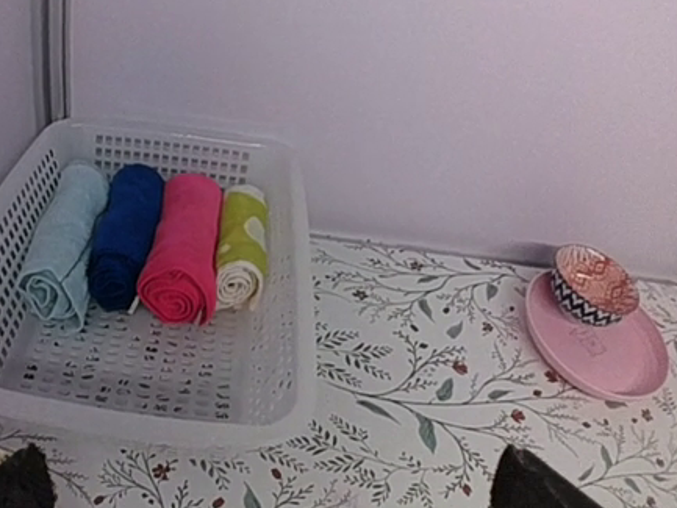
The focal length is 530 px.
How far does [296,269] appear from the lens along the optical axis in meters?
0.402

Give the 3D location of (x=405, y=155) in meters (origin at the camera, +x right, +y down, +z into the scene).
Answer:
(0.075, -0.107, 0.576)

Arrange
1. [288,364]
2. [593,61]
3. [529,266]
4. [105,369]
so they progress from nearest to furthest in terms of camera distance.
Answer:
[288,364] → [105,369] → [593,61] → [529,266]

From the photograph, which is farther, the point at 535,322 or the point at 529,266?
the point at 529,266

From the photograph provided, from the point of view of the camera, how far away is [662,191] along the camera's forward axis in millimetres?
634

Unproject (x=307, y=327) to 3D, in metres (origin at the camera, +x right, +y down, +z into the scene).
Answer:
(-0.021, 0.050, 0.360)

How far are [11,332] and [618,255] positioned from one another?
74.6 centimetres

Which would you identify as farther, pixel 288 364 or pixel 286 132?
pixel 286 132

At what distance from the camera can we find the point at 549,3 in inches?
18.63

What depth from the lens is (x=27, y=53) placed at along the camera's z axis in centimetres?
42.1

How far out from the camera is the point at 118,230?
16.80 inches

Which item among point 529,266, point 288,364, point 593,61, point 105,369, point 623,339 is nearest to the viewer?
point 288,364

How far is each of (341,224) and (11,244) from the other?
36.7 cm

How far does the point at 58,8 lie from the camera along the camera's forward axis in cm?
41.9

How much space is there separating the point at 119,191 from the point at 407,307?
312 mm

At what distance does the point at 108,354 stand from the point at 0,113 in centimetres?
23.8

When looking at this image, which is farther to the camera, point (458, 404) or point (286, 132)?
point (286, 132)

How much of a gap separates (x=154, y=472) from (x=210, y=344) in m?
0.129

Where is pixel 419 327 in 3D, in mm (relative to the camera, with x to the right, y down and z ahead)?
(82, 74, 533)

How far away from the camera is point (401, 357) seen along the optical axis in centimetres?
49.7

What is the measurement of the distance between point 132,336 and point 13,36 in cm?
29.2

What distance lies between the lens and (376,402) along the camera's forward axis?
1.481ft

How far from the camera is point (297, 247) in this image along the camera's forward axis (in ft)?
1.382
